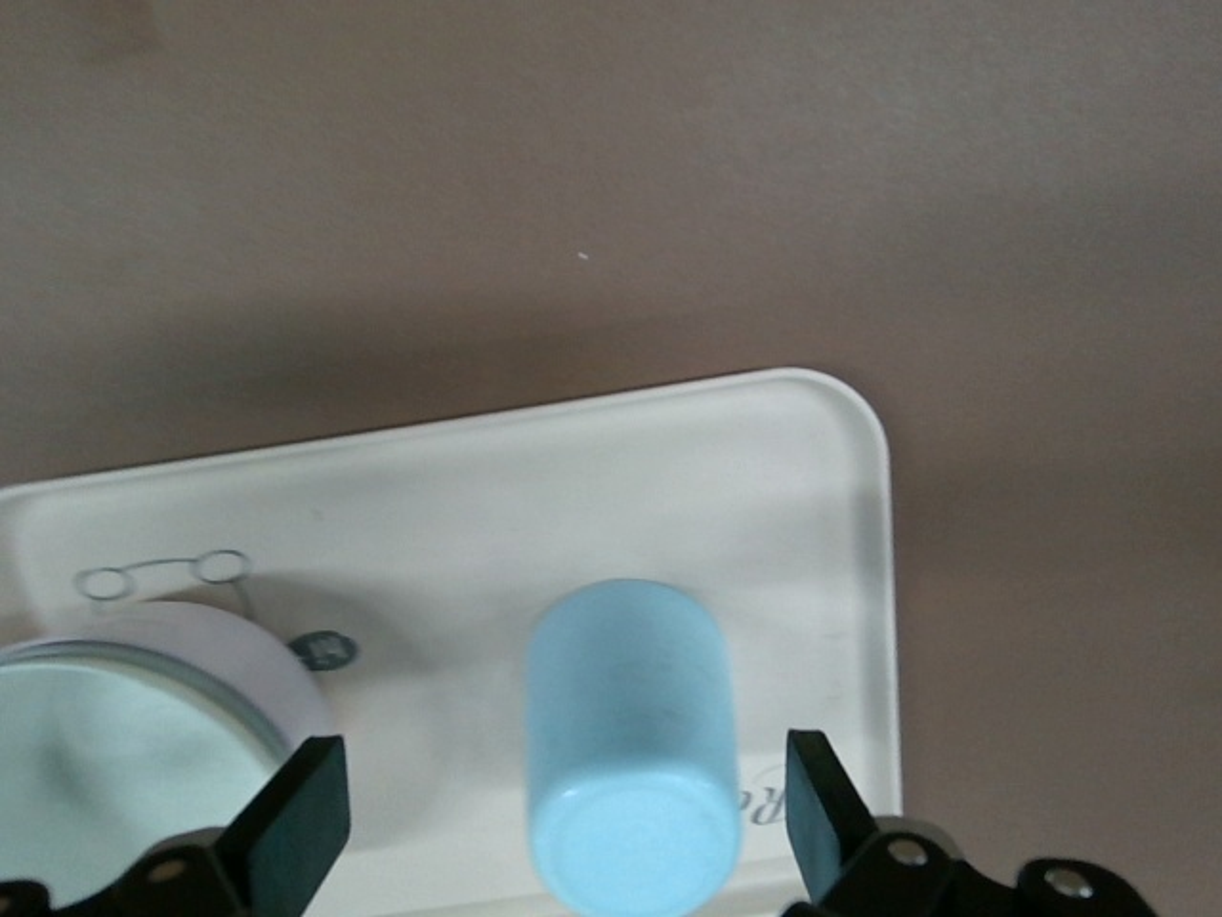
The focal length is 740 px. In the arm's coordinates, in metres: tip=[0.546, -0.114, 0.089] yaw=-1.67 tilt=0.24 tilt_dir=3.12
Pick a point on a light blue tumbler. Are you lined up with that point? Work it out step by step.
Light blue tumbler: pixel (631, 755)
Going straight down, the gripper lands at: (580, 560)
Error right in the image ≈ 0.014 m
Error up in the image ≈ -0.018 m
Image right, in the arm's axes = (cos(yaw), sin(yaw)) = (cos(-1.67), sin(-1.67)) = (-0.099, -0.995)
Image up, in the arm's axes = (-sin(yaw), cos(yaw)) = (0.995, -0.099)
Move = error right · image right + error up · image up = 0.014 · (-0.099, -0.995) + (-0.018) · (0.995, -0.099) = (-0.019, -0.012) m
Target = tip + move = (0.546, -0.114) + (-0.019, -0.012) = (0.527, -0.126) m
Distance to move = √((-0.019)² + (-0.012)²) = 0.022 m
Lined up (within 0.02 m)? 0.022 ≥ 0.02, so no
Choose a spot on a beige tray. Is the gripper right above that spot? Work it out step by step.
Beige tray: pixel (839, 497)
Going straight down, the gripper lands at: (580, 560)
Error right in the image ≈ 0.087 m
Error up in the image ≈ 0.020 m
Image right, in the arm's axes = (cos(yaw), sin(yaw)) = (cos(-1.67), sin(-1.67)) = (-0.099, -0.995)
Image up, in the arm's axes = (-sin(yaw), cos(yaw)) = (0.995, -0.099)
Move = error right · image right + error up · image up = 0.087 · (-0.099, -0.995) + 0.020 · (0.995, -0.099) = (0.011, -0.089) m
Target = tip + move = (0.546, -0.114) + (0.011, -0.089) = (0.557, -0.203) m
Distance to move = √(0.011² + (-0.089)²) = 0.090 m
Lined up (within 0.02 m)? 0.090 ≥ 0.02, so no
